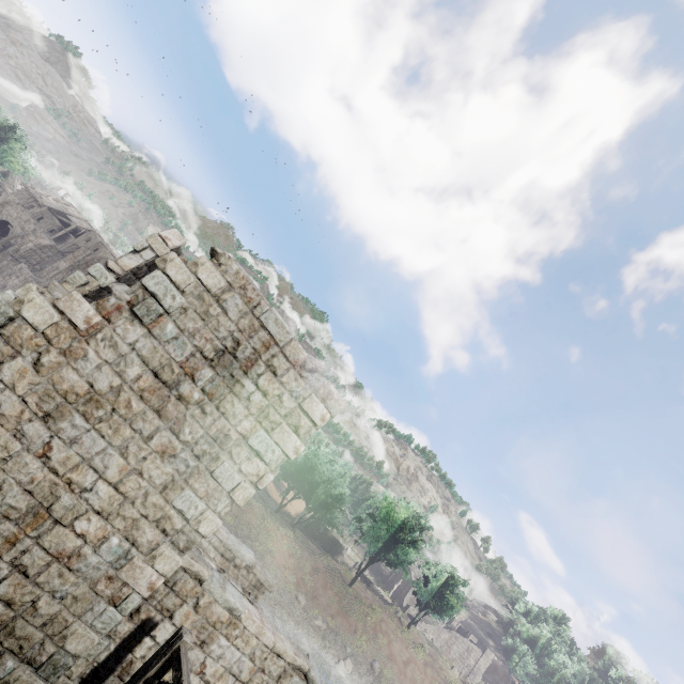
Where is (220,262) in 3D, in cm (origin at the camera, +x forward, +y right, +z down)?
(658, -233, -153)

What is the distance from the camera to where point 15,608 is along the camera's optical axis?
5371 millimetres

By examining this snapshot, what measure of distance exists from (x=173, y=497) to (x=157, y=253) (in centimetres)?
670

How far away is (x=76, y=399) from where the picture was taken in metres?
5.69

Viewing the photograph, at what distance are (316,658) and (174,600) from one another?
102 ft

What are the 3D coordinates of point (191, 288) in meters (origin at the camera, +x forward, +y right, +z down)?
(6.41, -2.81, -1.01)

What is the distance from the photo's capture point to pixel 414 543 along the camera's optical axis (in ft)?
130

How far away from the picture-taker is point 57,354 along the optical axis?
5586 millimetres

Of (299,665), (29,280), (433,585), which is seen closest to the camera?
(299,665)

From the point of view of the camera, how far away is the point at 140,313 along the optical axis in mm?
5988

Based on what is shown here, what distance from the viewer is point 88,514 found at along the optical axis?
5.75 meters

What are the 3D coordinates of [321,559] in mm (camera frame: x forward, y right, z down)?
(39781, -2424, 25298)

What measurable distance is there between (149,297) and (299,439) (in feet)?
13.1

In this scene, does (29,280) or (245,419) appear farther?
(29,280)

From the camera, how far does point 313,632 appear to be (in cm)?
3200

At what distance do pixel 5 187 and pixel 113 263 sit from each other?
7545 cm

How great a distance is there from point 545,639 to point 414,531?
230 ft

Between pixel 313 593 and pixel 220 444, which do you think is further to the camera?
pixel 313 593

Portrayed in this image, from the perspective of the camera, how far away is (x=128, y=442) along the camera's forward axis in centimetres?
599

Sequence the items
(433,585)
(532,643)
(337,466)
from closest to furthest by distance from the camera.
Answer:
(433,585) < (337,466) < (532,643)

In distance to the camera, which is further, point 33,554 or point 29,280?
point 29,280

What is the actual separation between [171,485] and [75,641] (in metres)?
2.70

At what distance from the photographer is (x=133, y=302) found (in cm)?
602
